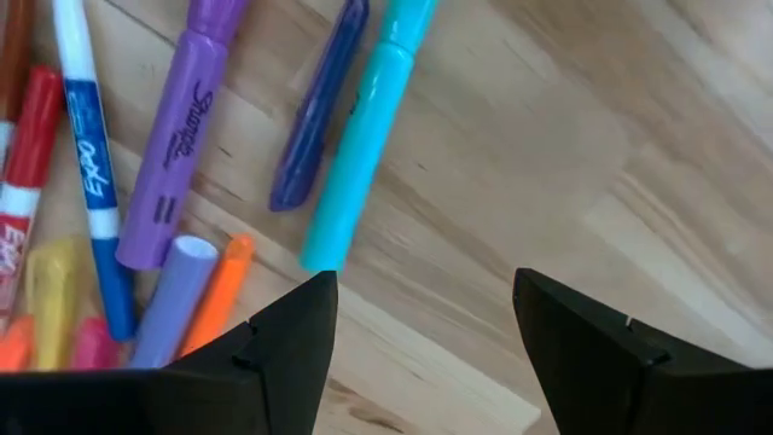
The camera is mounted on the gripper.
Along the tool axis, the yellow highlighter at [60, 272] sits beyond the tool tip by 47 millimeters.
I can touch the purple marker at [173, 151] with my fingertips by moving 93 millimeters left, 28 millimeters up and 49 millimeters forward.
In the left-right direction, the thick highlighter-type marker at [226, 282] is displaced from the claw by 82 millimeters left.
Counting only the direction the gripper points, the teal highlighter at [318, 251] is ahead of the jaw tips by 46 millimeters.
Relative to the gripper, the teal highlighter at [318, 251] is on the left.
To be level with the thick highlighter-type marker at [226, 282], the gripper must still advance 49 millimeters.
